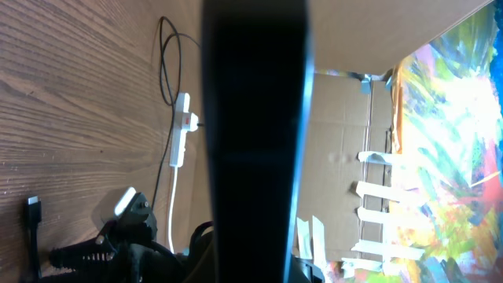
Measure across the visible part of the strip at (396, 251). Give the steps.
Real size ≈ 31.9 cm
Opposite edges: (355, 245), (422, 255)
Size in the image = √((422 - 355)² + (255 - 245)²) = 68 px
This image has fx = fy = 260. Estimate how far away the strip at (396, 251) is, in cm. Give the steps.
Depth = focal length × real size / size in the image = 260 × 31.9 / 68 = 122.0 cm
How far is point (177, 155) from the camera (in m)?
0.694
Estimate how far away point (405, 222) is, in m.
1.146
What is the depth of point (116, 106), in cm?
38.0
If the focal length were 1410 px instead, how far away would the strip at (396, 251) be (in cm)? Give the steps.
Depth = focal length × real size / size in the image = 1410 × 31.9 / 68 = 661.5 cm
